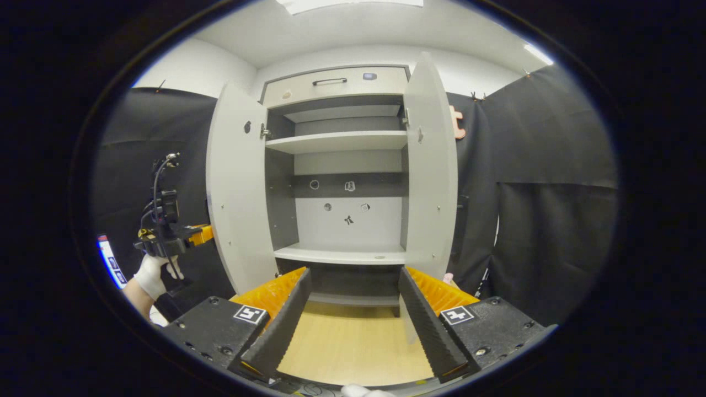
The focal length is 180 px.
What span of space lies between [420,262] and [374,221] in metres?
0.453

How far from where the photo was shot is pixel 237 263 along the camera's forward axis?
386 mm

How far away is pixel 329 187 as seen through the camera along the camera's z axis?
0.826 m

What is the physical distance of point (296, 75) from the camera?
1.538 ft

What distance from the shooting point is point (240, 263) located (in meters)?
0.398

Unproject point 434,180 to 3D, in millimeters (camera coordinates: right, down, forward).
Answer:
(151, -48, 302)

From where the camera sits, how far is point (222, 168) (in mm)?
344

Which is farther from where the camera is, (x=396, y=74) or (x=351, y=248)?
(x=351, y=248)

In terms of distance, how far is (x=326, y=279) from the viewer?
2.528 feet

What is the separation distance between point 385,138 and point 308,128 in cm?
43.9

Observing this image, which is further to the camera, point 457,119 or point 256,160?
point 457,119

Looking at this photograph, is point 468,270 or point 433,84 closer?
point 433,84

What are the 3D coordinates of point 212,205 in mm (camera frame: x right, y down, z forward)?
(-329, 6, 313)

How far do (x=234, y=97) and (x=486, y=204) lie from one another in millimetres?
1472

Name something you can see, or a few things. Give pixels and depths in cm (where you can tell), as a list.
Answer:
- pale wooden floor [347, 347]
- double-door shoe cabinet [337, 165]: 80.4 cm

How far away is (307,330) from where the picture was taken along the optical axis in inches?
20.53

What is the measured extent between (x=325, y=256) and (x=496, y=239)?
121.7cm

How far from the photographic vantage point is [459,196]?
101.7cm
